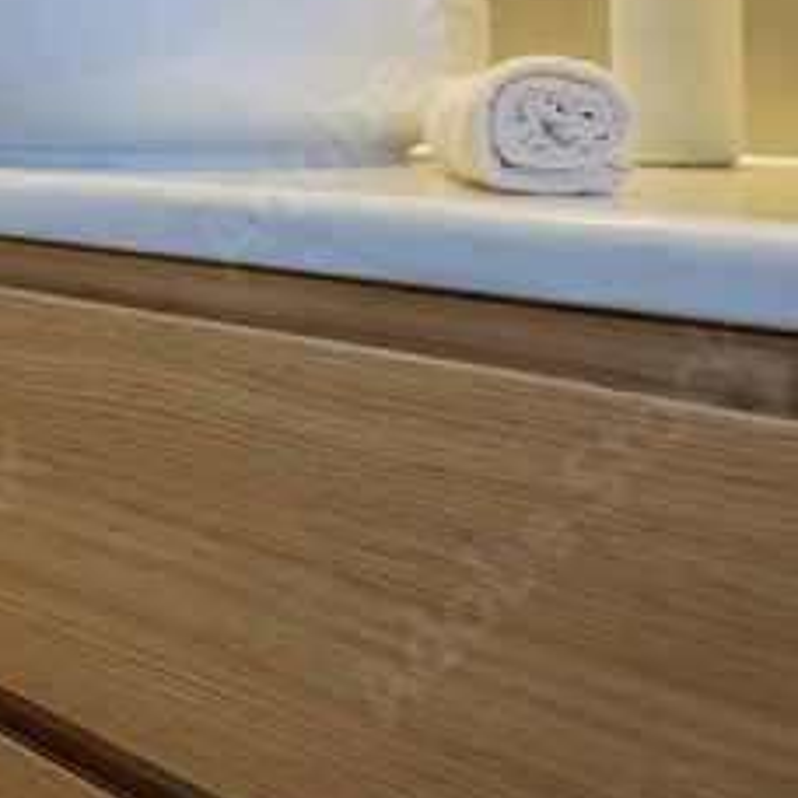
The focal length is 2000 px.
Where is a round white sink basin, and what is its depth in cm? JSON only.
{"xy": [71, 47], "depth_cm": 113.6}
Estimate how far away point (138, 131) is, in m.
1.155
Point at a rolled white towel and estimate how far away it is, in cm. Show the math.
Position in the image: (533, 127)
Edges: (425, 124), (628, 131)
Span in the image = √((628 − 425)² + (131 − 124)²) = 203 px
Actual span ≈ 10.1 cm
Depth = focal length × actual span ÷ span in the image = 2000 × 10.1 ÷ 203 = 99.5 cm
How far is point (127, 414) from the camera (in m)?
0.966
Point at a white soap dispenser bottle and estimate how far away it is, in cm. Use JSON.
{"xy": [680, 40], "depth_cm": 127.9}
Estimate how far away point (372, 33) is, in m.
1.220
